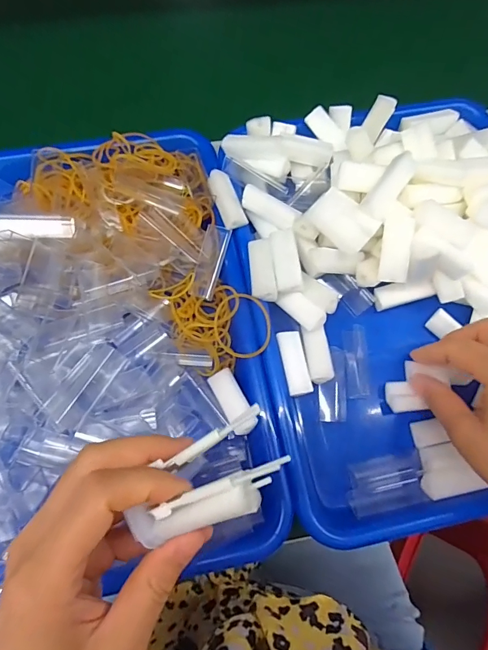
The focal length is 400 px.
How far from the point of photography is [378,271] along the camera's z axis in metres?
0.30

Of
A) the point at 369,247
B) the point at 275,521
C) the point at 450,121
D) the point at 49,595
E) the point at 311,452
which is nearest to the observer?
the point at 49,595

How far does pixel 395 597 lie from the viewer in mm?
414

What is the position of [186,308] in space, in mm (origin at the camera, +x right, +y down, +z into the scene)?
(-44, -13, 305)

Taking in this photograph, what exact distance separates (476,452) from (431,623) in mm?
739

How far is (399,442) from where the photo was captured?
29.6cm

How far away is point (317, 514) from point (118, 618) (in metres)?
0.14

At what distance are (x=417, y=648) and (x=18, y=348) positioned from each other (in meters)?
0.47

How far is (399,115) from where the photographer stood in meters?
0.35

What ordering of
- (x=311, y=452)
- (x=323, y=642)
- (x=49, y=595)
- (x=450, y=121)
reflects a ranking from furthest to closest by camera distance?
(x=450, y=121) → (x=311, y=452) → (x=323, y=642) → (x=49, y=595)

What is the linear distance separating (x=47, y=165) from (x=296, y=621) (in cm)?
35.9

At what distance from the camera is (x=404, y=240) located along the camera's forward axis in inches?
11.19

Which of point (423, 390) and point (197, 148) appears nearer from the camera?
point (423, 390)

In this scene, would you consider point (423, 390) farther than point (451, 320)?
No

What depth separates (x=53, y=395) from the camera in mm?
268

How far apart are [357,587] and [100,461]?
0.34m

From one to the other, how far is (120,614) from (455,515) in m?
0.21

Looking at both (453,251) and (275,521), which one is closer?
(275,521)

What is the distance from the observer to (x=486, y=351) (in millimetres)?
243

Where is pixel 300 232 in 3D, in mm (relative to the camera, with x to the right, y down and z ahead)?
(42, -68, 296)

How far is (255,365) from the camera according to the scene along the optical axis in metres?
0.28

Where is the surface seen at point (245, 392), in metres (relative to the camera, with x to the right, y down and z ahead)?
(0.001, 0.047, 0.282)

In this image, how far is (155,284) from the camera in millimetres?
318
